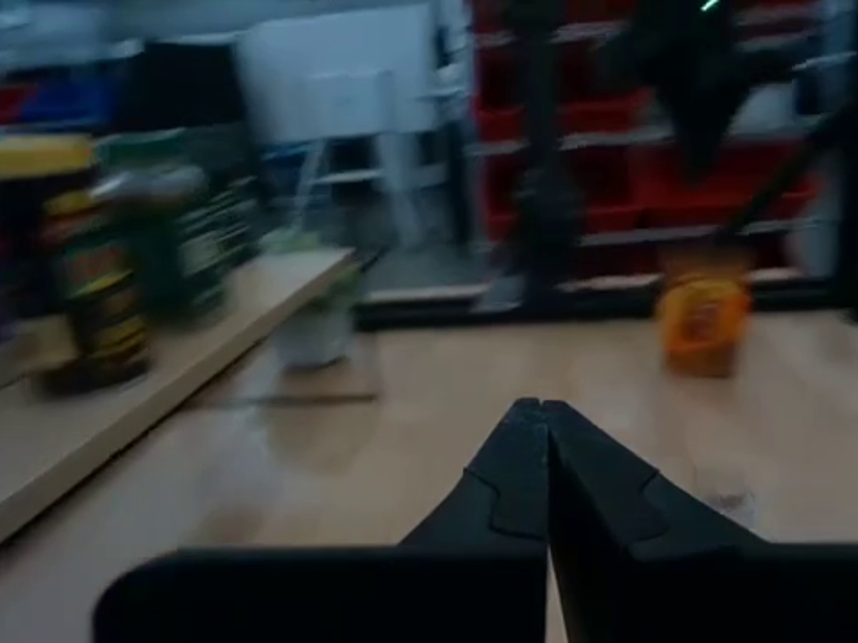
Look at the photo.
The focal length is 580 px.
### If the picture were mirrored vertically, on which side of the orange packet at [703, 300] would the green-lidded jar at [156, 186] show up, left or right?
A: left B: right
A

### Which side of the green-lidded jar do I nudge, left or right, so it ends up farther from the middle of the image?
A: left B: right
B

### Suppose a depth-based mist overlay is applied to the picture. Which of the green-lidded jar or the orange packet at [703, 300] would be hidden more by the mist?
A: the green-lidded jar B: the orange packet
B

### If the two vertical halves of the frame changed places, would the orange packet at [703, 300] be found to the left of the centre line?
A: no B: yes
B

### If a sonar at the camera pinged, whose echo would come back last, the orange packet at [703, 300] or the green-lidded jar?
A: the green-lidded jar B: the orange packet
B

